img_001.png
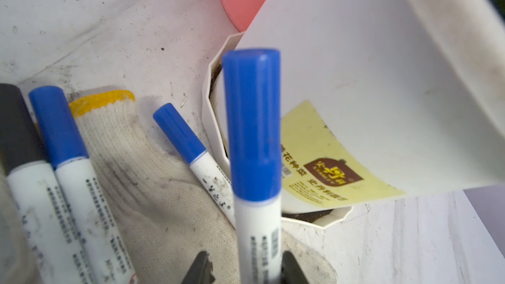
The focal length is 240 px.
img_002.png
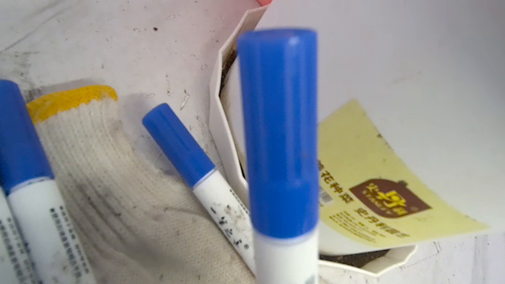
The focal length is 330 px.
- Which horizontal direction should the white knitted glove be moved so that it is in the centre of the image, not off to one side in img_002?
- right
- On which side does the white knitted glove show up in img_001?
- left
